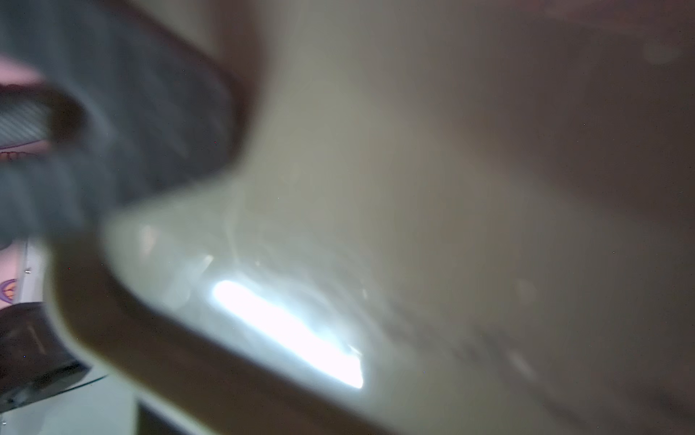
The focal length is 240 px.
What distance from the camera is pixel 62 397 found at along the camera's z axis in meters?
0.438

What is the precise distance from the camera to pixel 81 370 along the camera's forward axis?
26.5cm
